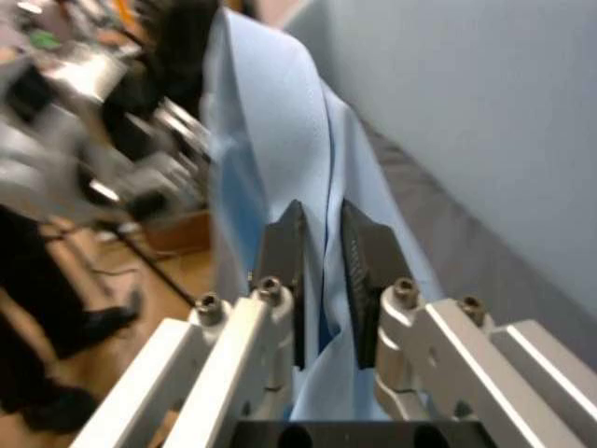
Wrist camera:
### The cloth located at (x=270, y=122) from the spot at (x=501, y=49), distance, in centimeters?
64.9 cm

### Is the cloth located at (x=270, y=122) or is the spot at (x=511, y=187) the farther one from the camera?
Probably the spot at (x=511, y=187).

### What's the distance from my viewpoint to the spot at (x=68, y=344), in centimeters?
I'd say 120.9 cm.

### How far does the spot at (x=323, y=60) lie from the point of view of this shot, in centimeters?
134.1 cm.

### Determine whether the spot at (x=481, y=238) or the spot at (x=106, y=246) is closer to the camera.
Looks like the spot at (x=481, y=238).

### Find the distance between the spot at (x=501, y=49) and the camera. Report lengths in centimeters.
The camera is 59.2 cm from the spot at (x=501, y=49).

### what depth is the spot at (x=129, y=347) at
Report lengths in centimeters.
Roughly 125.5 cm from the viewpoint.

